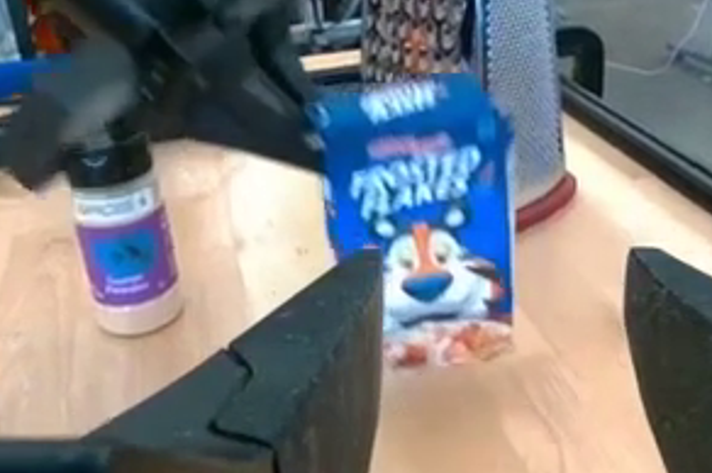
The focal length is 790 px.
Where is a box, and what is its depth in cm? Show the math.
Position in the image: (418, 137)
Edge pixels: (331, 233), (512, 212)
Span in the image = sqrt((512 - 331)**2 + (233 - 212)**2) = 182 px
Actual span ~ 7.5 cm
Depth = focal length * actual span / span in the image = 790 * 7.5 / 182 = 32.6 cm
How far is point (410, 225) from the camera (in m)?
0.322
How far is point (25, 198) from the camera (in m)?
0.581
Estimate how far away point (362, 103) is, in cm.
30.7
